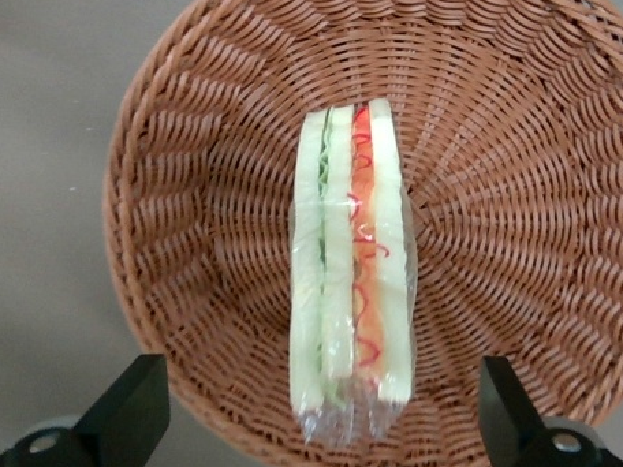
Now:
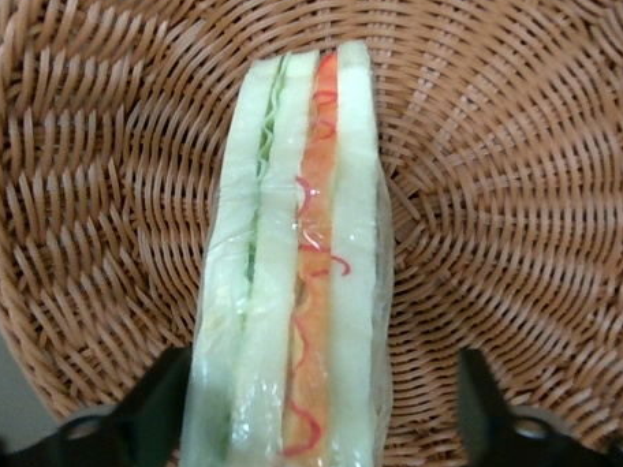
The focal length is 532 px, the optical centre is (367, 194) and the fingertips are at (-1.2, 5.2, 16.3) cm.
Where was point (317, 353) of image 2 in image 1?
[373, 305]
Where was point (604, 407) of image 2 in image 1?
[569, 357]
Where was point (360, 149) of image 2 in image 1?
[390, 174]
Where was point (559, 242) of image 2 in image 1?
[530, 236]
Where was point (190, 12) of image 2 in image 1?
[257, 78]
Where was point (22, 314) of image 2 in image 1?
[142, 302]
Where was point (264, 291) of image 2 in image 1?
[335, 267]
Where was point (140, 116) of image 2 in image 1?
[218, 154]
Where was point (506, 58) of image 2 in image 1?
[486, 106]
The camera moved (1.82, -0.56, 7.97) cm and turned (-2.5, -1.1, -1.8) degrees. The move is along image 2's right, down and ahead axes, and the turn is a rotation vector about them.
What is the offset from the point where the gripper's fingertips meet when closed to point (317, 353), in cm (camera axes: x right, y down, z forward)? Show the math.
Same point in image 1: (373, 305)
Lens distortion: small
Without the rotation = (373, 305) rotated by (2.5, 1.1, 1.8) degrees = (380, 281)
Shift in y = 281 - 353 = -72 px
Pixels from centre = 281 - 194 = 87 px
Depth = (focal length · move down - pixels from centre · move ahead) / shift = (532 · (-0.56) - 87 · 7.97) / (-72) = (-297.92 - 693.39) / (-72) = -991.31 / (-72) = 13.8 cm
Right of the camera = (x - centre x) · depth / focal length = (317 - 367) · 13.8 / 532 = -1.3 cm
Down from the camera = (y - centre y) · depth / focal length = (353 - 194) · 13.8 / 532 = 4.1 cm
Offset = (right, down, depth) - fingertips = (-1.3, 4.1, 13.8) - (-1.2, 5.2, 16.3) = (-0.1, -1.1, -2.5) cm
Between the fingers? maybe
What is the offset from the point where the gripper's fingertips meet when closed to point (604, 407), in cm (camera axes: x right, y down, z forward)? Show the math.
Same point in image 1: (569, 357)
Lens distortion: small
Without the rotation = (569, 357) rotated by (2.5, 1.1, 1.8) degrees = (573, 339)
Shift in y = 339 - 407 = -68 px
Pixels from centre = 339 - 194 = 145 px
Depth = (focal length · move down - pixels from centre · move ahead) / shift = (532 · (-0.56) - 145 · 7.97) / (-68) = (-297.92 - 1155.65) / (-68) = -1453.57 / (-68) = 21.4 cm
Right of the camera ≈ 9.7 cm
Down from the camera ≈ 8.7 cm
Offset = (right, down, depth) - fingertips = (9.7, 8.7, 21.4) - (-1.2, 5.2, 16.3) = (10.9, 3.5, 5.1) cm
Between the fingers? no
